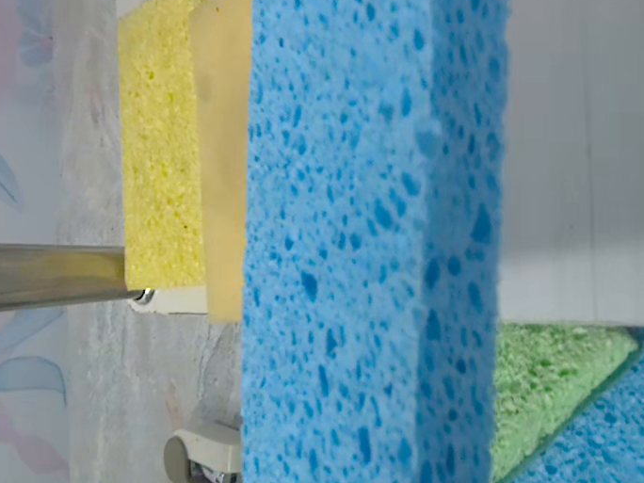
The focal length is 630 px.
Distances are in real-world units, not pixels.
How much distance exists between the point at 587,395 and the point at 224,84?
0.163 m

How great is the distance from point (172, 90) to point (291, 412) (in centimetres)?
19.2

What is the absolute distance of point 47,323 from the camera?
0.650 m

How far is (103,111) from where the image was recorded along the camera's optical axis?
1.766 ft

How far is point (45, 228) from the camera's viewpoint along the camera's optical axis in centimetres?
66.3

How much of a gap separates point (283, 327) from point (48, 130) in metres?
0.613

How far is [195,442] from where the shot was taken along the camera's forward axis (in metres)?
0.384

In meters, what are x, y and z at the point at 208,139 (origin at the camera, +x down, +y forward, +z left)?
(-0.036, 0.252, 0.041)

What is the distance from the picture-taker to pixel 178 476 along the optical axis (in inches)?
15.41

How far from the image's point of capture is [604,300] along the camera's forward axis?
0.150 m

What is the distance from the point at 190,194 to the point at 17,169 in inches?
17.46

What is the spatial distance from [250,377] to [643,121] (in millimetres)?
107

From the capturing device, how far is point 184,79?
10.86 inches

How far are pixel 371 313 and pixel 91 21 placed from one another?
1.731 ft

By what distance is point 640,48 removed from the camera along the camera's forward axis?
14.3cm

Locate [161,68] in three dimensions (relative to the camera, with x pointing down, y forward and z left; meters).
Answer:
(-0.070, 0.292, 0.068)

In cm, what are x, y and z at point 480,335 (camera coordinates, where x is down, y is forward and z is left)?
(1.2, 8.6, -2.2)

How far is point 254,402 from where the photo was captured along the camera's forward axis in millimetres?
138
